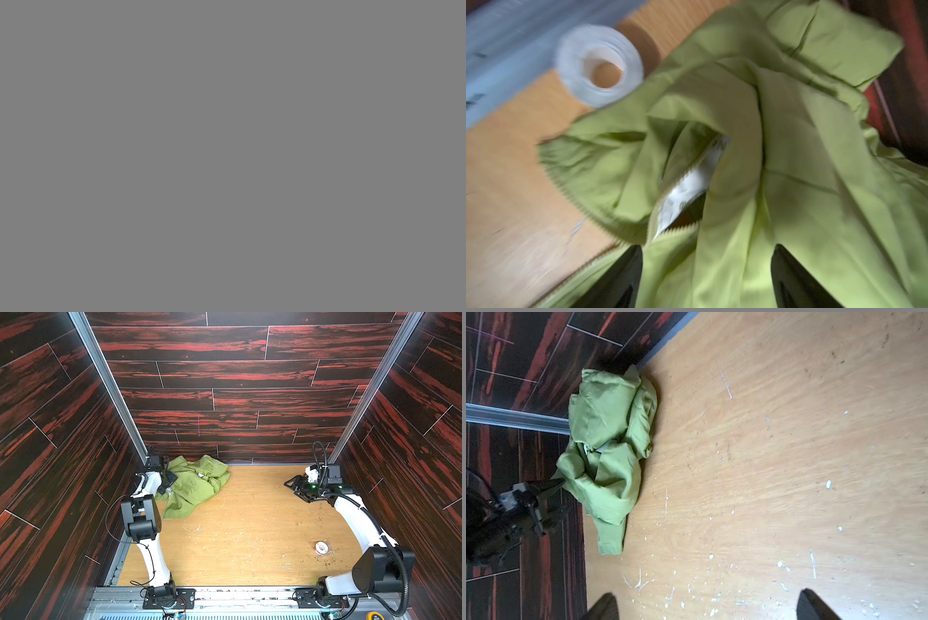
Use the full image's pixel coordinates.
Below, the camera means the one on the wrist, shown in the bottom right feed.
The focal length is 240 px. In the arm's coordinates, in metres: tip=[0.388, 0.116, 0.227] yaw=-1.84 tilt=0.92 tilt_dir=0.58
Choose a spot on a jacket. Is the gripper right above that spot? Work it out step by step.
Jacket: pixel (609, 451)
Where the gripper would land: (846, 534)
Error right in the picture ≈ -0.377 m
Error up in the picture ≈ 0.115 m
Picture right, in the arm's axes = (cos(yaw), sin(yaw)) = (cos(-1.84), sin(-1.84)) = (-0.266, -0.964)
Picture up, in the arm's axes = (-sin(yaw), cos(yaw)) = (0.964, -0.266)
Move = error right · picture right + error up · picture up = -0.377 · (-0.266, -0.964) + 0.115 · (0.964, -0.266) = (0.211, 0.333) m
Target = tip + move = (0.388, 0.116) + (0.211, 0.333) = (0.599, 0.449) m
Distance to move = √(0.211² + 0.333²) = 0.394 m
Lined up (within 0.02 m)? 0.394 ≥ 0.02, so no
